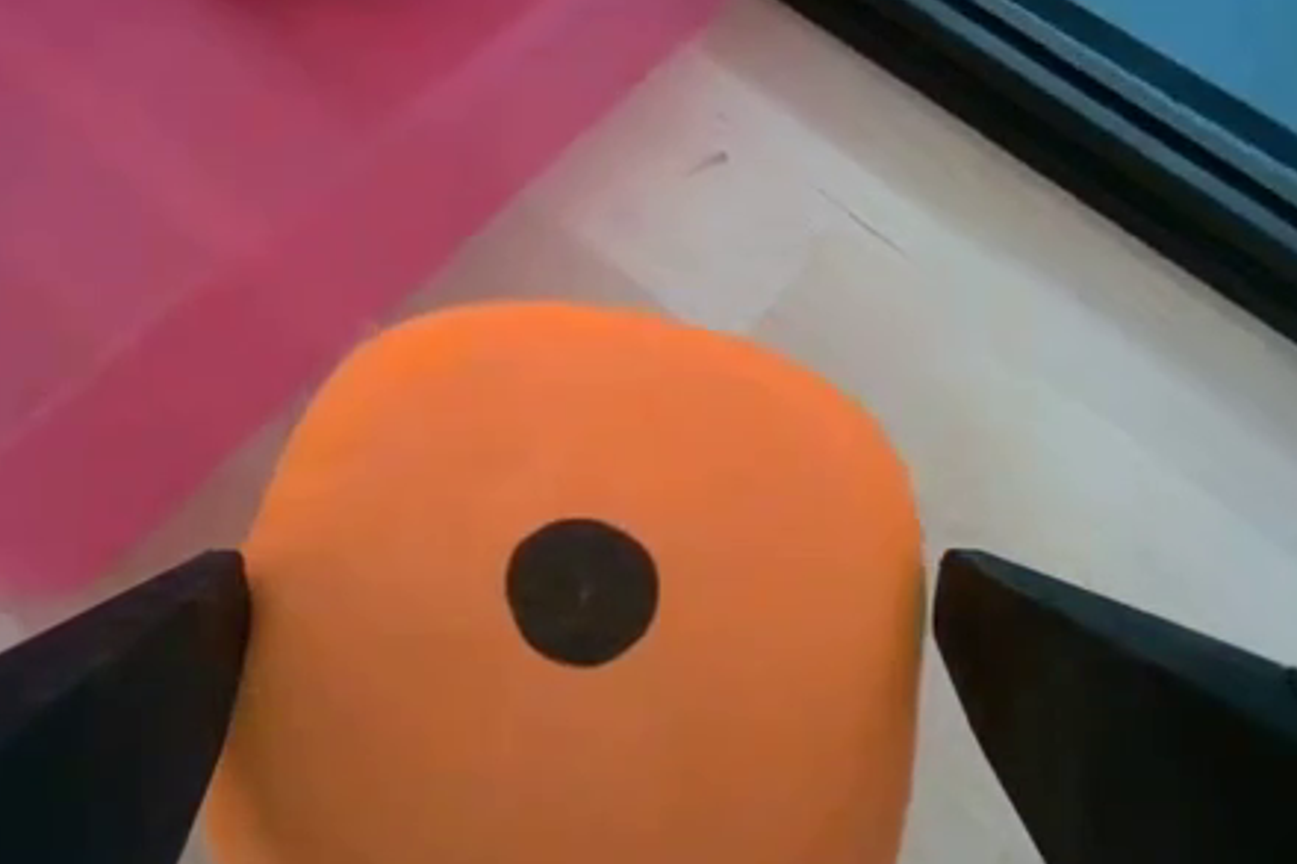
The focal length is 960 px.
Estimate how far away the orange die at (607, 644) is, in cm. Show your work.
Physical size ≈ 7.5 cm
Opposite edges: (257, 613), (914, 673)
Size in pixels = √((914 - 257)² + (673 - 613)²) = 660 px
Distance = focal length · physical size / size in pixels = 960 · 7.5 / 660 = 10.9 cm
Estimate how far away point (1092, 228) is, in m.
0.261
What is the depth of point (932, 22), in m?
0.253
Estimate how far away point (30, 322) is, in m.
0.206
